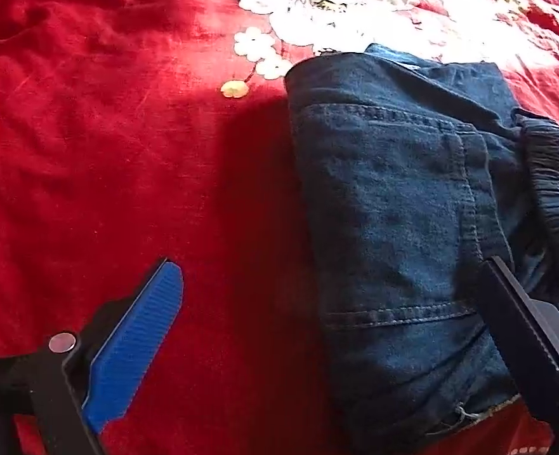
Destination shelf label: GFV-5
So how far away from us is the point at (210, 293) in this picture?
16.5 centimetres

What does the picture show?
A folded blue denim garment lies on a red floral fabric, with the two jaws of a gripper in the foreground.

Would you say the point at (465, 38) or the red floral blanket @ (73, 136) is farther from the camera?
the point at (465, 38)

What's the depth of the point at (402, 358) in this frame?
13.5 centimetres

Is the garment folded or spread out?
Folded up

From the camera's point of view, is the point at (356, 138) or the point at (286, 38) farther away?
the point at (286, 38)

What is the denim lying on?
The denim is lying on a red fabric with a floral pattern.

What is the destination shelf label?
The destination shelf label is GFV-5.

